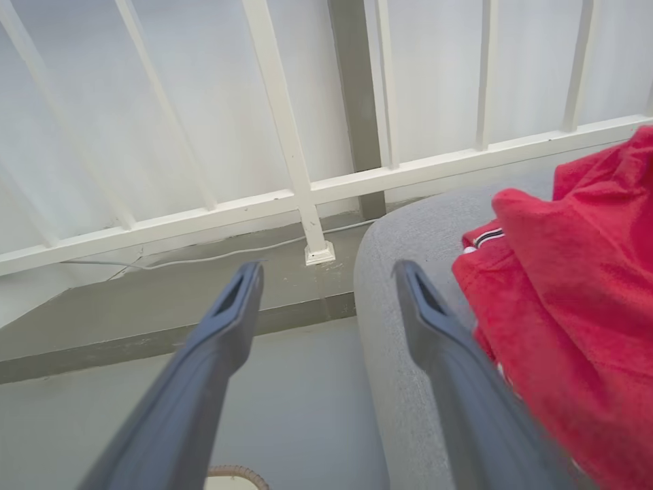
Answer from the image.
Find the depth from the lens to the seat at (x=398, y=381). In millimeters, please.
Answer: 281 mm
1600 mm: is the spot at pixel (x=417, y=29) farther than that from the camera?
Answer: No
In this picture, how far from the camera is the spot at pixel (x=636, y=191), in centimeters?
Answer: 14 cm
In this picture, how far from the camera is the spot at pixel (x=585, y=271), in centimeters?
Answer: 14 cm
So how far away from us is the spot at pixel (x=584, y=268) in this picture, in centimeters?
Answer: 14 cm
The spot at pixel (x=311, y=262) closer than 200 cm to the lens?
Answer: Yes
